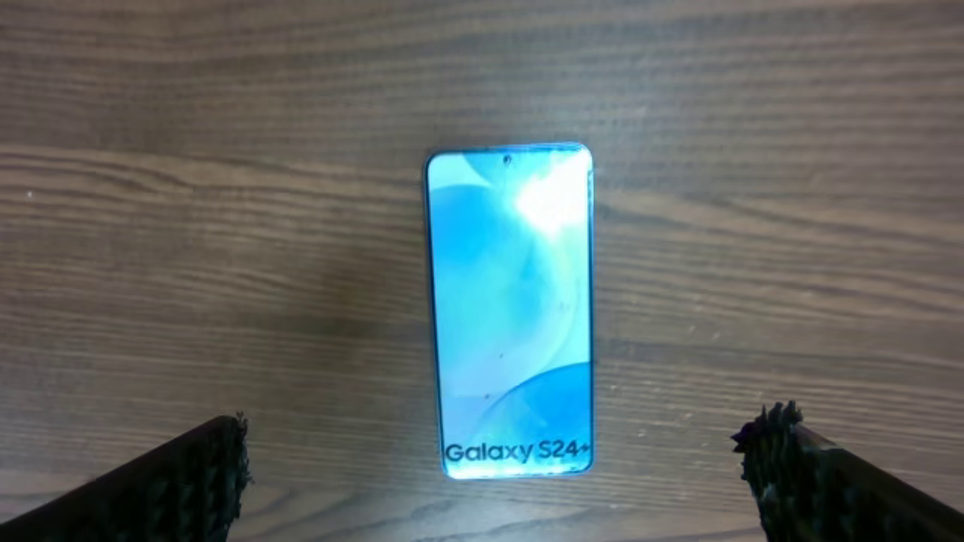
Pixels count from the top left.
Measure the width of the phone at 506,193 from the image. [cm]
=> 7.6
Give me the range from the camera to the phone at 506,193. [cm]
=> 22.2
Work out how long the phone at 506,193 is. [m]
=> 0.157
